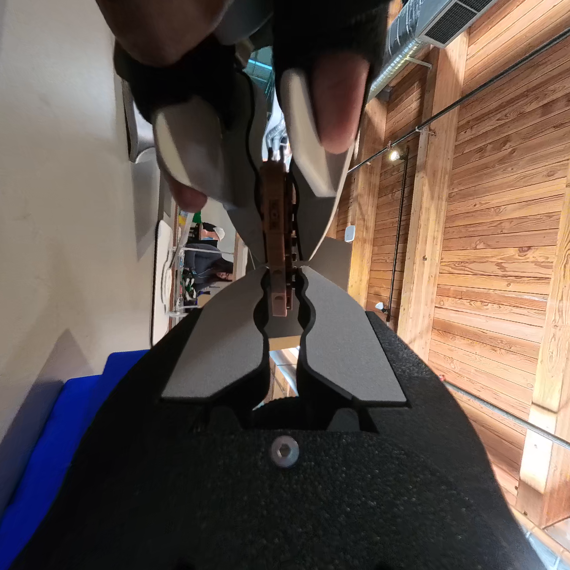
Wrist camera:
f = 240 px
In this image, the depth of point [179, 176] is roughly 8.9 cm.
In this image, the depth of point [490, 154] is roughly 232.2 cm.
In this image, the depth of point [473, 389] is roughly 231.7 cm.
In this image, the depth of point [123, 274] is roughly 25.4 cm.
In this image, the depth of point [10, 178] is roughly 10.7 cm.
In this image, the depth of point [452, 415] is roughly 6.1 cm.
